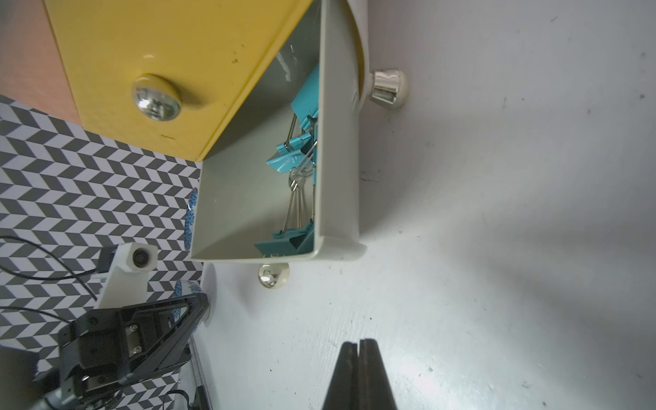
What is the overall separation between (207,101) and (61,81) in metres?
0.07

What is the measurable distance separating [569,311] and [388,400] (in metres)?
0.09

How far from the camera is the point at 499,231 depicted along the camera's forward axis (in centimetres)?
11.4

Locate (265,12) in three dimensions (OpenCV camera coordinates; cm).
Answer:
(-2.5, -7.3, 9.9)

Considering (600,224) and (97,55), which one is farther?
(97,55)

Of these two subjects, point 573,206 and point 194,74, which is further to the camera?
point 194,74

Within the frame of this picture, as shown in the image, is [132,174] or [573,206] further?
[132,174]

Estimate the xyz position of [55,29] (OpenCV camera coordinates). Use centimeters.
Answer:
(-11.9, -7.1, 10.9)

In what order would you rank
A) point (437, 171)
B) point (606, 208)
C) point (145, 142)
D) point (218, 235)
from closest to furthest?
1. point (606, 208)
2. point (437, 171)
3. point (145, 142)
4. point (218, 235)

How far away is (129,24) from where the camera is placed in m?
0.11

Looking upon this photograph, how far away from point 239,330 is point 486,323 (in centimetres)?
30.1

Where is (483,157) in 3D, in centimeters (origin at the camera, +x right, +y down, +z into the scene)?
(8.3, -2.3, 12.4)

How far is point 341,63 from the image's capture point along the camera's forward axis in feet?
0.35

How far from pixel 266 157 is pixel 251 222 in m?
0.06

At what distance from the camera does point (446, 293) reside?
0.13m

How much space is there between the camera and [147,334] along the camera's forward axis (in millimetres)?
243

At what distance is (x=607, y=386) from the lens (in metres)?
0.08

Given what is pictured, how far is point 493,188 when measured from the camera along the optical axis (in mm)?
118

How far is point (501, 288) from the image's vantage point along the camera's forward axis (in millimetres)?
110

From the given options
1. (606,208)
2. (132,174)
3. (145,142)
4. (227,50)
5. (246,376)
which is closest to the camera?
(606,208)

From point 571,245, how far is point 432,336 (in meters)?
0.08

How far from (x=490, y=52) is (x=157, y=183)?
2.137 feet

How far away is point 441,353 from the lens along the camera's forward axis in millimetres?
125
